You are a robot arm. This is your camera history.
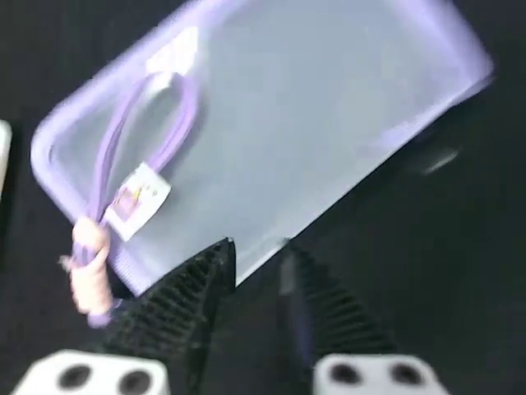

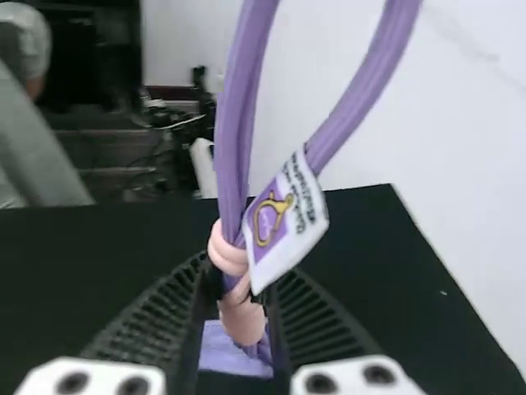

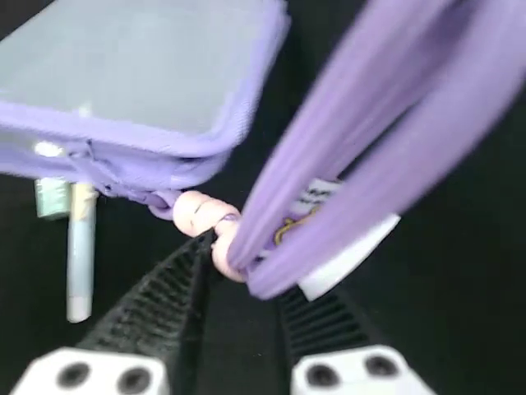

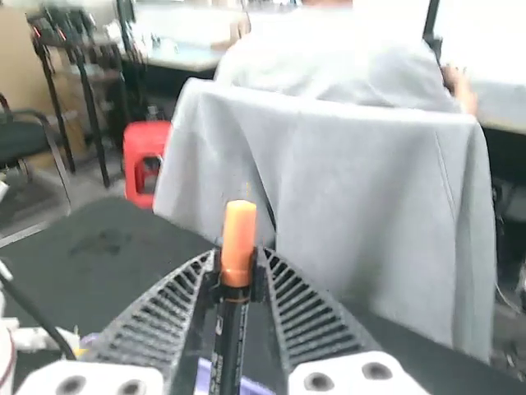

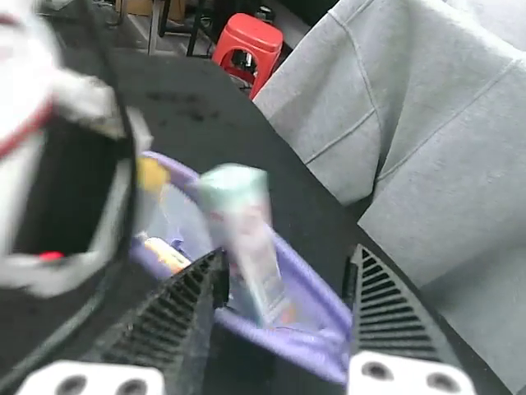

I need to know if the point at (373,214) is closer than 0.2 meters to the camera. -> Nope
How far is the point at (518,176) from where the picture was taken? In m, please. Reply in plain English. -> In this image, the depth of the point at (518,176) is roughly 0.397 meters.
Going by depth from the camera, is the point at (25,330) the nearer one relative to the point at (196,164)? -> Yep
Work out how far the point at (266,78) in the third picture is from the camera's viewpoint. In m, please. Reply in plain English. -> The point at (266,78) in the third picture sits 0.275 meters from the camera.
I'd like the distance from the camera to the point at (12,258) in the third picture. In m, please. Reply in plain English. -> The point at (12,258) in the third picture has a depth from the camera of 0.246 meters.
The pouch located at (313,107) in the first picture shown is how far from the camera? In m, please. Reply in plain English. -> In camera coordinates, the pouch located at (313,107) in the first picture shown has a depth of 0.202 meters.
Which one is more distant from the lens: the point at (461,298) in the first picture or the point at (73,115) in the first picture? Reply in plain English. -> For the point at (461,298) in the first picture versus the point at (73,115) in the first picture, the deeper object is the point at (461,298) in the first picture.
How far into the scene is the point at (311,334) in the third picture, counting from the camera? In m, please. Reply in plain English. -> From the lens, the point at (311,334) in the third picture is about 0.088 meters away.
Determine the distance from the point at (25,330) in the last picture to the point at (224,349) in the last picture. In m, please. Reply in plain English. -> In the real scene, the point at (25,330) in the last picture and the point at (224,349) in the last picture are separated by 0.143 meters, point to point.
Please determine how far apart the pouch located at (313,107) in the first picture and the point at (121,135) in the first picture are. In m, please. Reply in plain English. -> Measured in 3D, the distance from the pouch located at (313,107) in the first picture to the point at (121,135) in the first picture is 0.103 meters.
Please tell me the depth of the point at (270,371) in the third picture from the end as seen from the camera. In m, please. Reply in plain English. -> Seen from the camera, the point at (270,371) in the third picture from the end lies at a depth of 0.234 meters.
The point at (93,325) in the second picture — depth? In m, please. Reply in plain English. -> The point at (93,325) in the second picture appears at a camera distance of 0.356 meters.
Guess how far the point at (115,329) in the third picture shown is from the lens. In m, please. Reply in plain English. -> Looking through the camera, the point at (115,329) in the third picture shown is about 0.085 meters away.
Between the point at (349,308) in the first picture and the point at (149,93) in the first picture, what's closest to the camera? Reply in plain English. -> Of the point at (349,308) in the first picture and the point at (149,93) in the first picture, the lower depth value goes to the point at (349,308) in the first picture.
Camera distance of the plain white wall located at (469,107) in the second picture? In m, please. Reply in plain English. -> From the lens, the plain white wall located at (469,107) in the second picture is about 0.491 meters away.
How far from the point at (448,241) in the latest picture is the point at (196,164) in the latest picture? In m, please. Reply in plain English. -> The Euclidean distance from the point at (196,164) in the latest picture to the point at (448,241) in the latest picture measures 0.328 meters.
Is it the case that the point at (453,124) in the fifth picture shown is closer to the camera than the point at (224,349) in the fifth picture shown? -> Nope
